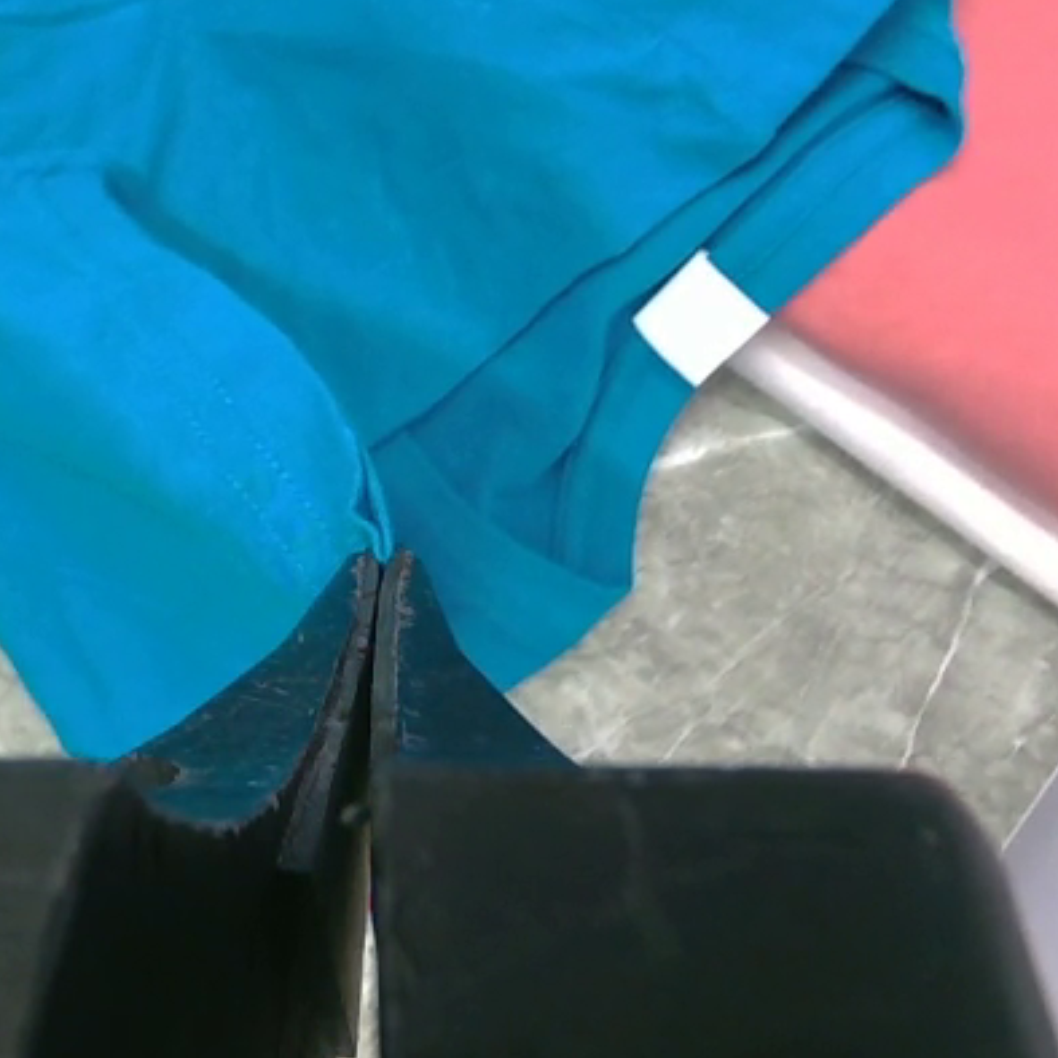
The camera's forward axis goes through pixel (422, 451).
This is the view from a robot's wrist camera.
What is the position of the small white neck tag expressed in the camera frame? Axes: x right, y down, z forward. Answer in cm. Answer: (6.8, -3.3, 25.7)
